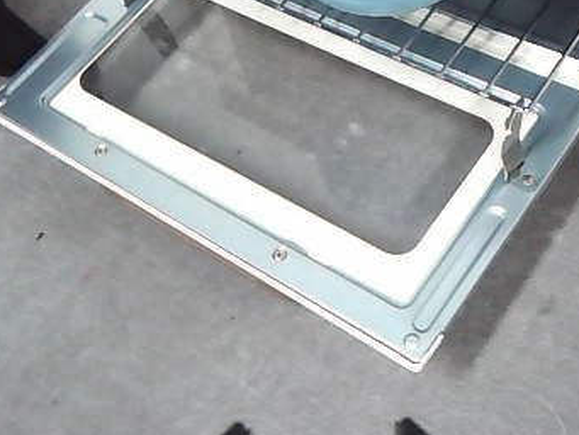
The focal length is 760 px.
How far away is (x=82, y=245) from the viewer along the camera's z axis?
1.426 ft

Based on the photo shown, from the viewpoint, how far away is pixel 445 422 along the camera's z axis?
34.4 centimetres

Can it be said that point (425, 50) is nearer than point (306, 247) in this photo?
No

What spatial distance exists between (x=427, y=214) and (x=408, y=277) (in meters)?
0.07

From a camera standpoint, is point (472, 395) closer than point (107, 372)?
Yes

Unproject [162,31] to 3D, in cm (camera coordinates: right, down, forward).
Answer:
(-8.2, -12.1, 51.0)

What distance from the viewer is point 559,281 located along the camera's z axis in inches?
14.46

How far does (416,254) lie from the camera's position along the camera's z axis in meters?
0.35

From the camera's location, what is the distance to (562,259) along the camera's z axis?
373 millimetres

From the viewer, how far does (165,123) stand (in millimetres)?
470

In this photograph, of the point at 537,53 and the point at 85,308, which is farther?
the point at 85,308

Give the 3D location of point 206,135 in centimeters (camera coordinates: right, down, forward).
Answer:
(-4.9, -4.9, 45.9)

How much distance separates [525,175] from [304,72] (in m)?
0.17

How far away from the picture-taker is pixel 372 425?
1.146 feet

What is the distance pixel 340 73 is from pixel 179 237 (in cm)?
13.8

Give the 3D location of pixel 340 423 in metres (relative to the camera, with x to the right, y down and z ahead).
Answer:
(0.024, 0.097, 0.353)

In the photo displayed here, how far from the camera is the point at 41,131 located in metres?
0.42

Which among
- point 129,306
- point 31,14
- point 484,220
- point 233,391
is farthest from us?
point 31,14

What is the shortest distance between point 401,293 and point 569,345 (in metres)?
0.09

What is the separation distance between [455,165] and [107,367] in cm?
21.2

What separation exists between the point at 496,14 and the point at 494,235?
0.379 feet

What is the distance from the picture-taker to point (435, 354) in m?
0.36

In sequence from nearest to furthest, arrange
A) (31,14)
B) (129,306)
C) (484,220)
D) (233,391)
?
(484,220) < (233,391) < (129,306) < (31,14)
